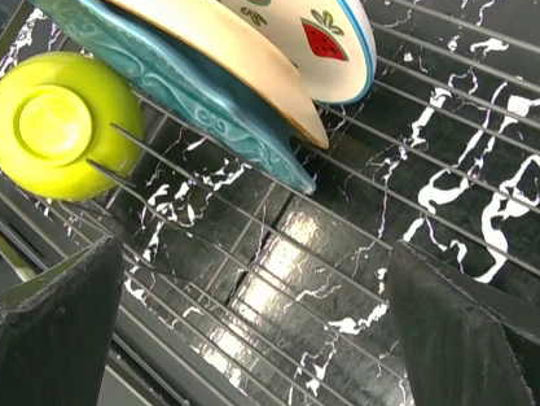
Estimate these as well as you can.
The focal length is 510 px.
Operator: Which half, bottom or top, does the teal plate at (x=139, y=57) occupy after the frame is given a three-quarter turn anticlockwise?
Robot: top
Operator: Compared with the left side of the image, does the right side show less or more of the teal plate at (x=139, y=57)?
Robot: less
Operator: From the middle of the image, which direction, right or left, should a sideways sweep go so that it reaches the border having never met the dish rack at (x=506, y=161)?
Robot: left
